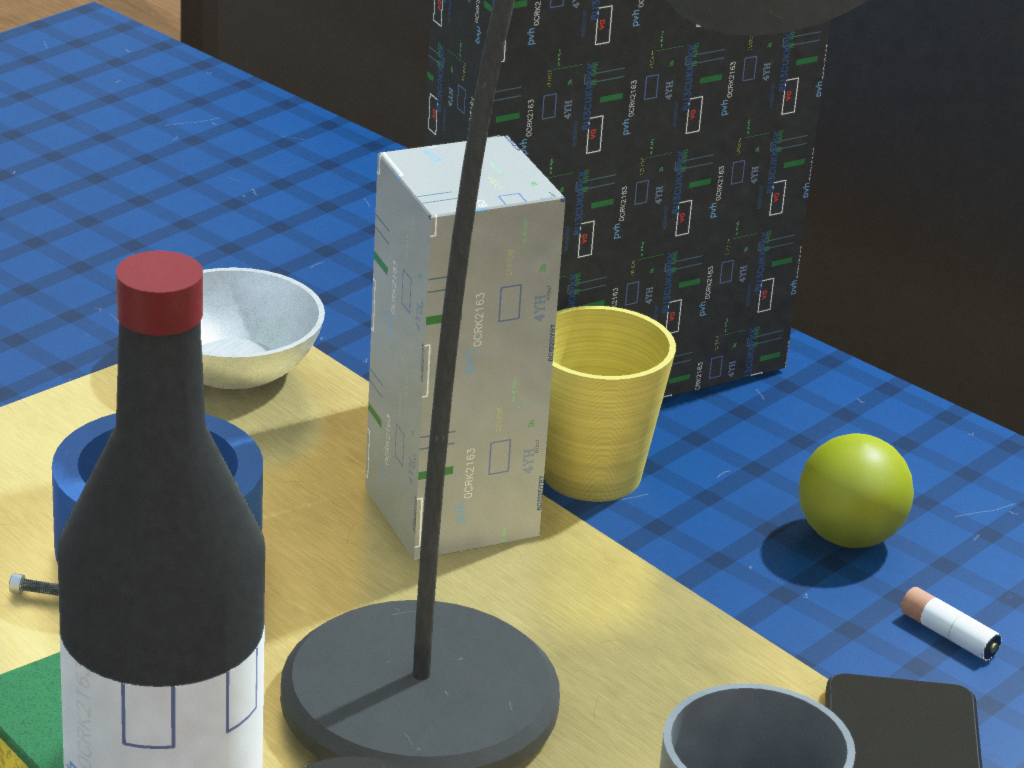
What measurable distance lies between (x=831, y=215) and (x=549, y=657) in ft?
1.631

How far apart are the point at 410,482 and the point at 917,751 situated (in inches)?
10.88

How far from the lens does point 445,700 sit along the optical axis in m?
1.217

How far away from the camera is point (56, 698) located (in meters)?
1.187

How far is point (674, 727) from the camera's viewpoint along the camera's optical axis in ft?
3.559

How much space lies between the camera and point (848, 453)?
134.8 cm

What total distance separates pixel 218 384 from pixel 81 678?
0.451 meters

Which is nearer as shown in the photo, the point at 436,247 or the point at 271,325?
the point at 436,247

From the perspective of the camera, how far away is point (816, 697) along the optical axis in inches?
49.77

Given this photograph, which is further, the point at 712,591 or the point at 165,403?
the point at 712,591

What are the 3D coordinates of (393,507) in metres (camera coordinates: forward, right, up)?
(1.354, -0.058, -0.061)

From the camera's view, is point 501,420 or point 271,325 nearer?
point 501,420

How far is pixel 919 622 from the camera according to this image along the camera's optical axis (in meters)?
1.320

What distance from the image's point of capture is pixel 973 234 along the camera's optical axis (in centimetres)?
161.3

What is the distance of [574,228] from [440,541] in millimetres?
177

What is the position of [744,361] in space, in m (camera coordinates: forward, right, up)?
(1.500, 0.127, 0.012)

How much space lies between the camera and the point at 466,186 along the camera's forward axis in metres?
1.109
